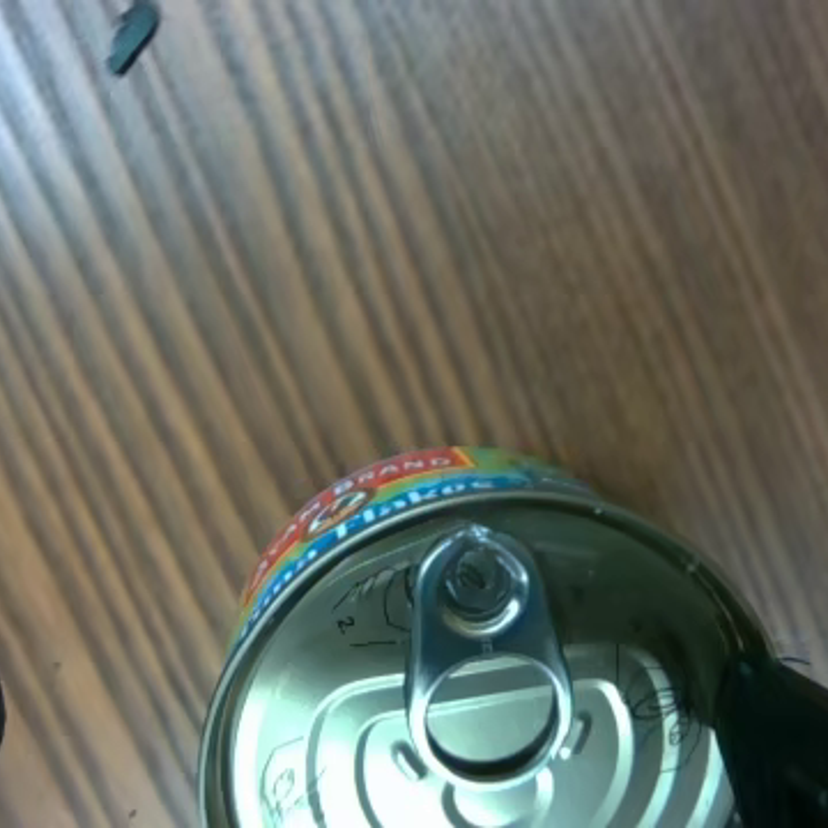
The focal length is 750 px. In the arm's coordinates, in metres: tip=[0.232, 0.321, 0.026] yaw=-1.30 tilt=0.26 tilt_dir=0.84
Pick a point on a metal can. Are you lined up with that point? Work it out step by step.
Metal can: pixel (472, 670)
Where the gripper would land: (359, 685)
Offset right in the picture: about 0.015 m
Offset up in the picture: about 0.004 m
Picture right, in the arm's axes = (cos(yaw), sin(yaw)) = (cos(-1.30), sin(-1.30)) = (0.267, -0.964)
Picture up, in the arm's axes = (-sin(yaw), cos(yaw)) = (0.964, 0.267)
Move = offset right * picture right + offset up * picture up = 0.015 * (0.267, -0.964) + 0.004 * (0.964, 0.267) = (0.008, -0.013) m
Goal = tip + move = (0.232, 0.321) + (0.008, -0.013) = (0.240, 0.308) m
Distance to move = sqrt(0.008^2 + (-0.013)^2) = 0.015 m
Lined up (within 0.02 m)? 0.015 < 0.02, so yes
